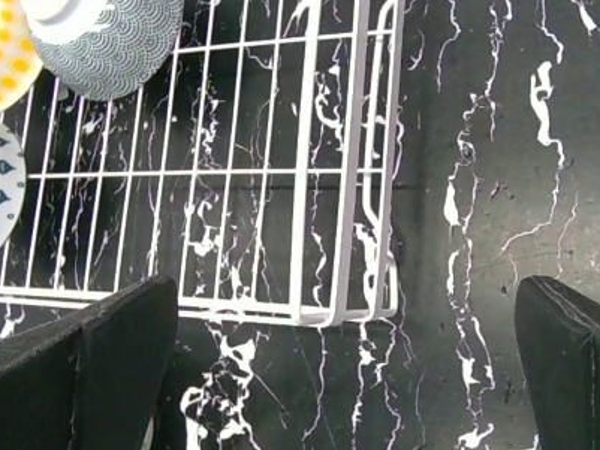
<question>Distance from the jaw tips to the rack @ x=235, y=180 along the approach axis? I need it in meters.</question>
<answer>0.210</answer>
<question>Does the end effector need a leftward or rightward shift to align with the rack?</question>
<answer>left</answer>
